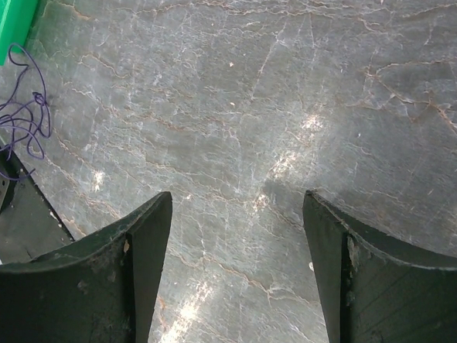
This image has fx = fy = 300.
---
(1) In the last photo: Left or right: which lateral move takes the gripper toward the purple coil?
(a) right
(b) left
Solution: b
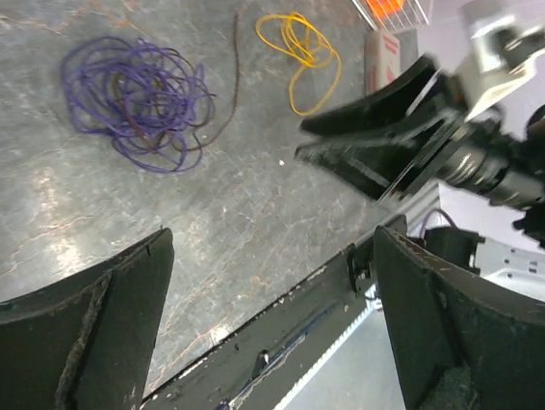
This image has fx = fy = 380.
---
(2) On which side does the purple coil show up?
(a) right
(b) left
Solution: b
